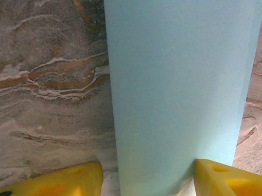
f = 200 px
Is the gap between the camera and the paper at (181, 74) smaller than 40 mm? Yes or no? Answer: no
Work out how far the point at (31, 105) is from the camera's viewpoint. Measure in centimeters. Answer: Maybe 7 cm.
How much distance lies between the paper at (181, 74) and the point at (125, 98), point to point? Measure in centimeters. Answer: Straight line: 3 cm.
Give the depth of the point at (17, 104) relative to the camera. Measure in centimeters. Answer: About 7 cm.
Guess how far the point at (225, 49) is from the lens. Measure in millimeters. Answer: Approximately 95 mm.
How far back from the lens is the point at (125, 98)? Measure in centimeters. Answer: Roughly 8 cm from the viewpoint.
